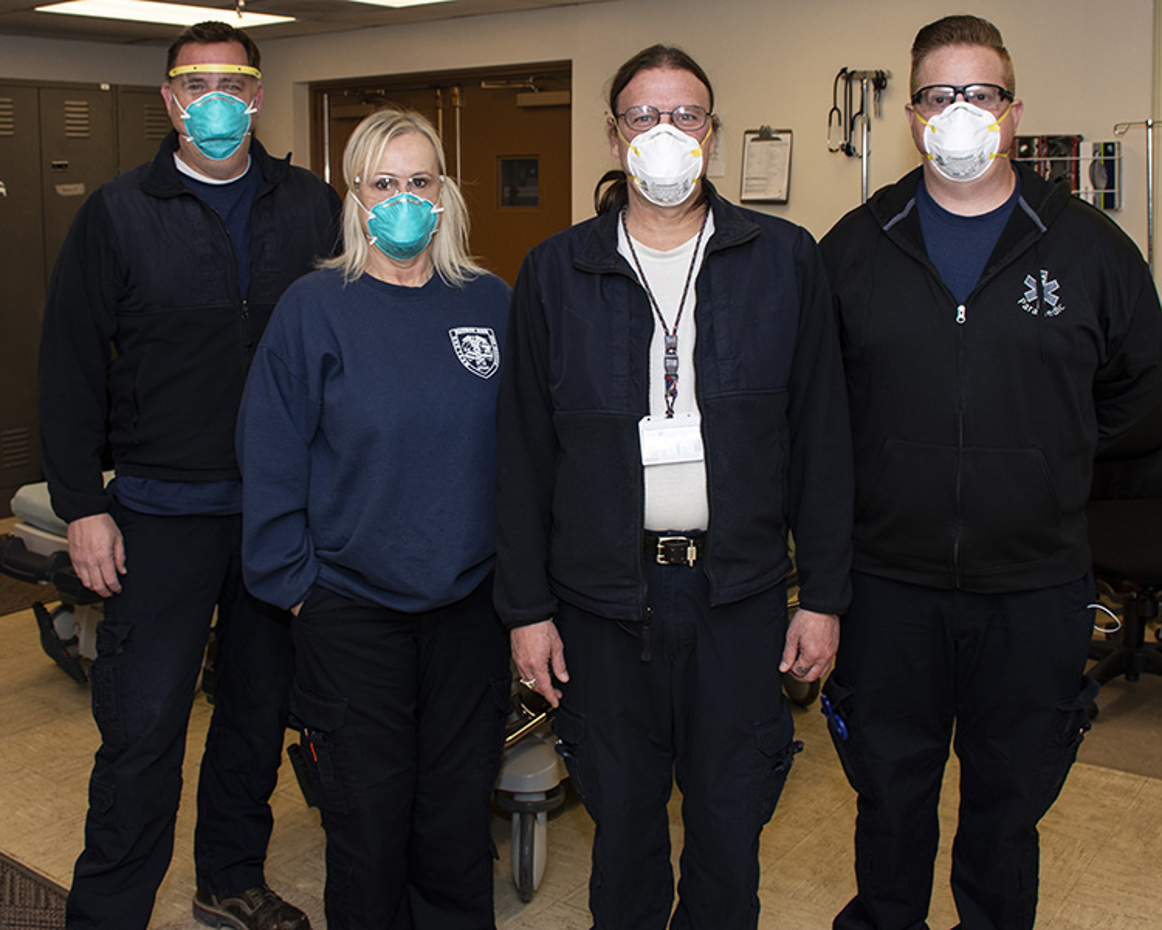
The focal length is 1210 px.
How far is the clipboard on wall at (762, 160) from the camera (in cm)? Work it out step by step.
Endpoints: (768, 126), (764, 203)
True span: about 35.1 cm
Apparent span = sqrt((768 - 764)^2 + (203 - 126)^2) = 77 px
Depth = focal length * true span / apparent span = 1210 * 35.1 / 77 = 551.6 cm
